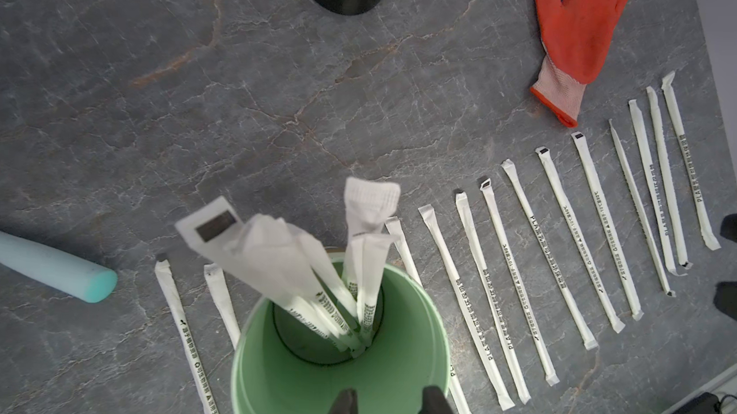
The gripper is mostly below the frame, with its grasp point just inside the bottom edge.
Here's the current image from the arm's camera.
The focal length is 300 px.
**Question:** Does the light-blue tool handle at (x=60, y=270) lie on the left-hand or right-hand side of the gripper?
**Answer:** Left.

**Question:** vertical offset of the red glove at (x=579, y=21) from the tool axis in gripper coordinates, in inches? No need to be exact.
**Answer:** 6 inches up.

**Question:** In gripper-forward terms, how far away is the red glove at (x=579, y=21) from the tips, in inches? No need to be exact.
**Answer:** ~14 inches.

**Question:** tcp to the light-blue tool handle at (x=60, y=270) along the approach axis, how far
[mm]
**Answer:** ~121 millimetres.

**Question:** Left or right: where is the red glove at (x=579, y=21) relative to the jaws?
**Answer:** Right.

